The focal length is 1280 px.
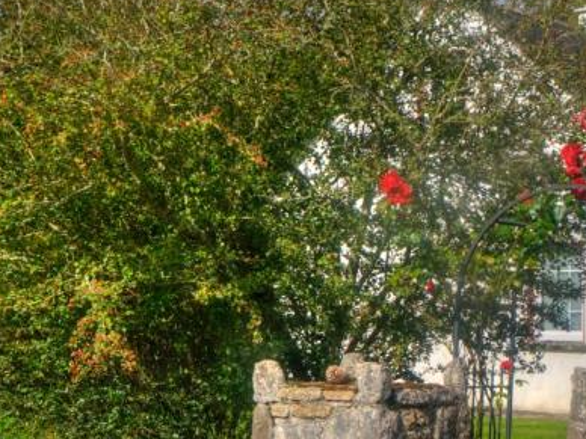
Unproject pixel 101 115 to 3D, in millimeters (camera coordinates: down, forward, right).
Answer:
(-661, 8208, -1213)

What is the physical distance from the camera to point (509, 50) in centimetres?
915

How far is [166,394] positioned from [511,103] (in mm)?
3078

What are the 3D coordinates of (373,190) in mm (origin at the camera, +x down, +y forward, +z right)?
(-190, 8470, 537)

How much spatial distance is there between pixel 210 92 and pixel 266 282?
1.30 meters

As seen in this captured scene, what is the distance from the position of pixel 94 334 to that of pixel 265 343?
3.86 feet

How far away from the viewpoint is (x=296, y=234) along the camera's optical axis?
8.18 meters

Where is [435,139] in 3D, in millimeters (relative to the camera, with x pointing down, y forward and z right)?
(-538, 8571, 960)

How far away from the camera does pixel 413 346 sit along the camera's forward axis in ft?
28.6

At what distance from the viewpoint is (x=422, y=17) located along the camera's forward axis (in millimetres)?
8841

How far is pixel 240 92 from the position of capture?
8409 mm

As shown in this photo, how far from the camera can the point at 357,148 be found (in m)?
8.65

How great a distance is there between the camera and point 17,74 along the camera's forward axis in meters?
9.11

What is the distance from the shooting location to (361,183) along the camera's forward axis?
8.28 m

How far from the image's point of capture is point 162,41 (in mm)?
8717

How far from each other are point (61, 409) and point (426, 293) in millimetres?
2758

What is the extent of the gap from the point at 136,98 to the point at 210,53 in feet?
2.01

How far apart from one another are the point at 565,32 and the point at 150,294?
4.07m
